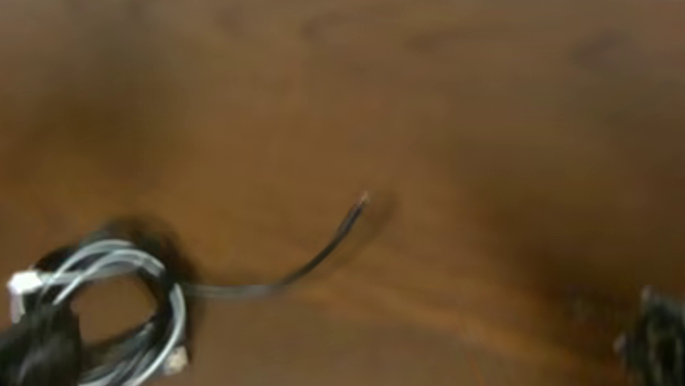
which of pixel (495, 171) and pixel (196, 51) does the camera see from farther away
pixel (196, 51)
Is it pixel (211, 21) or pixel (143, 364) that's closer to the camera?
pixel (143, 364)
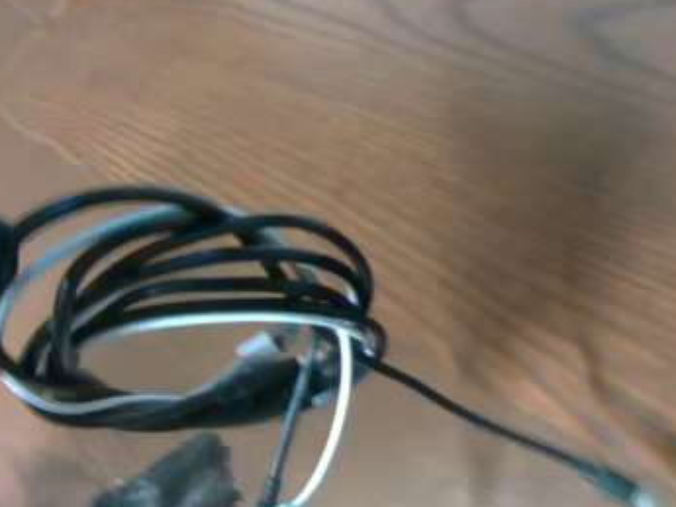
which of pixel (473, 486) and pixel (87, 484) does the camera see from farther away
pixel (87, 484)
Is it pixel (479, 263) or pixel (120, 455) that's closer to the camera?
pixel (479, 263)
